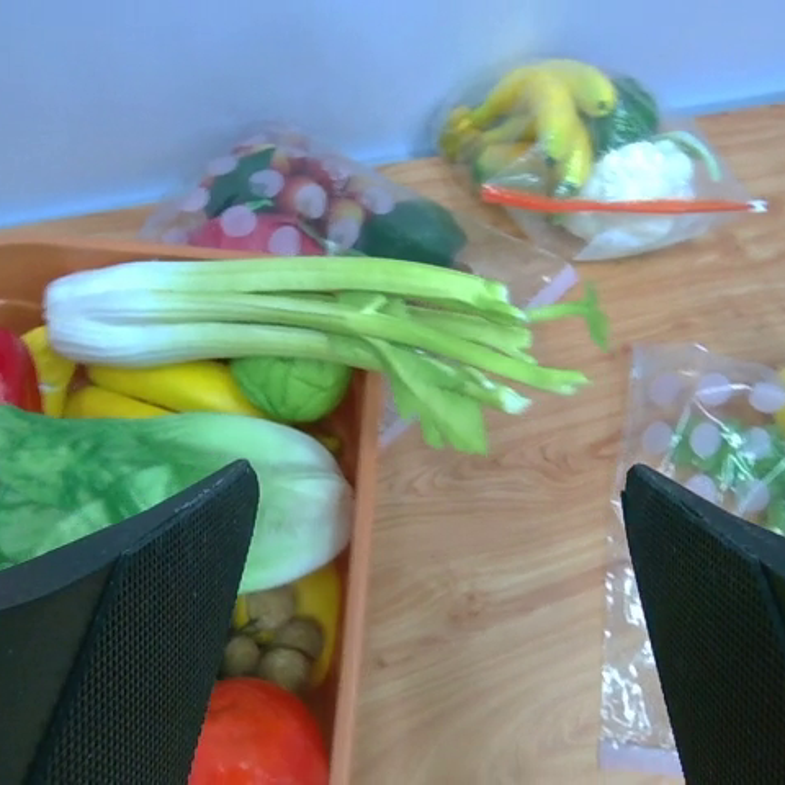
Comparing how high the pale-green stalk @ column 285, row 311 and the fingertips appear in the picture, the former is higher.
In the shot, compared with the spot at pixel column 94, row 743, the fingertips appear higher.
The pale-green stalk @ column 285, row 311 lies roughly 19.7 centimetres from the fingertips.
